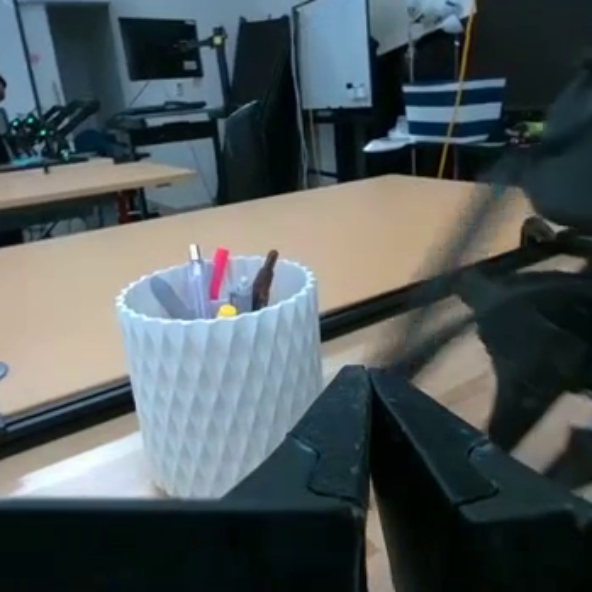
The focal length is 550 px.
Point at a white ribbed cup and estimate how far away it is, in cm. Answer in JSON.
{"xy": [224, 372], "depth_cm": 28.8}
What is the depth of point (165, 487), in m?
0.332
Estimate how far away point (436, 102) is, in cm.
256.4
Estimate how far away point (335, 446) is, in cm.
6.9
